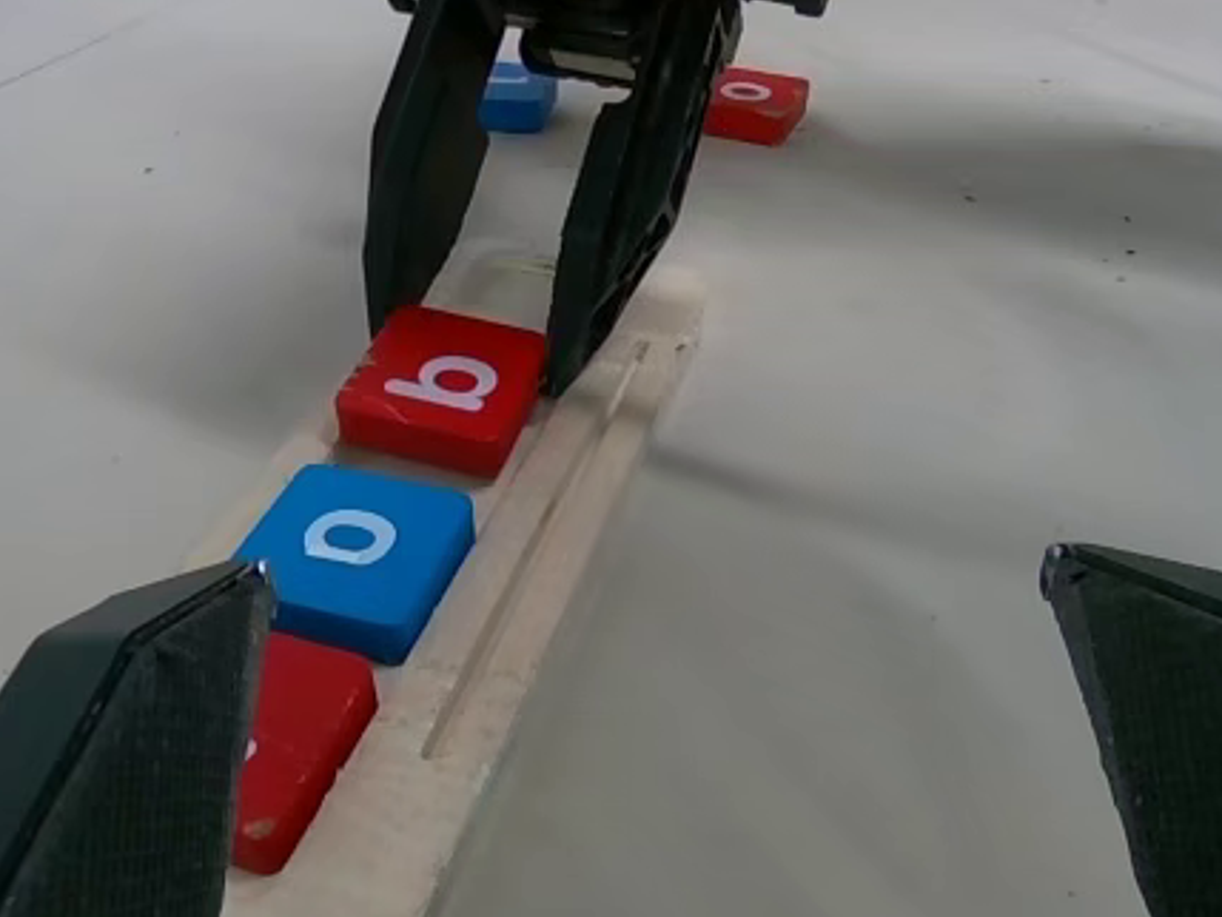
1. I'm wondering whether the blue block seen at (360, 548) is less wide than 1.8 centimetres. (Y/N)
N.
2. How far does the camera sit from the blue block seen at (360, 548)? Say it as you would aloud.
Seventeen centimetres.
